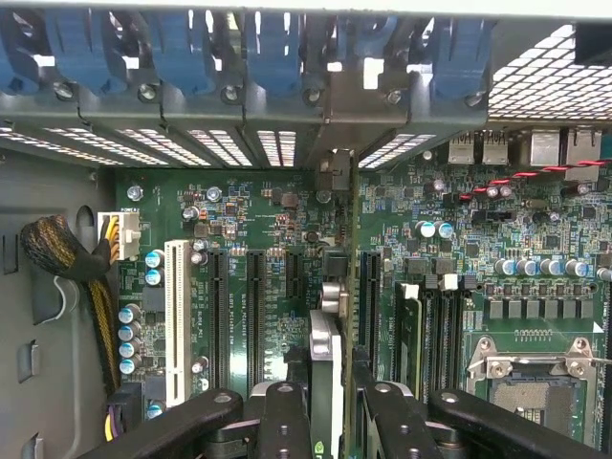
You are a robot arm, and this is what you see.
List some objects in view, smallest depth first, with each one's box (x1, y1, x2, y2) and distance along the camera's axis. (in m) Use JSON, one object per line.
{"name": "white power connector", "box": [98, 211, 141, 260], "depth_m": 0.188}
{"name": "green motherboard", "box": [117, 158, 612, 448], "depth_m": 0.211}

